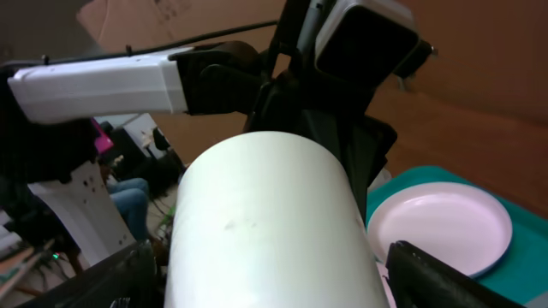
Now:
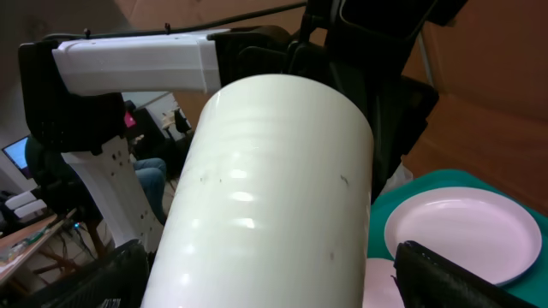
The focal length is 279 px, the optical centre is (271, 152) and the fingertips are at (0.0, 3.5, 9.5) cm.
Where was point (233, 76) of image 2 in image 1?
[198, 96]
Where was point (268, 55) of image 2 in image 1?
[232, 73]
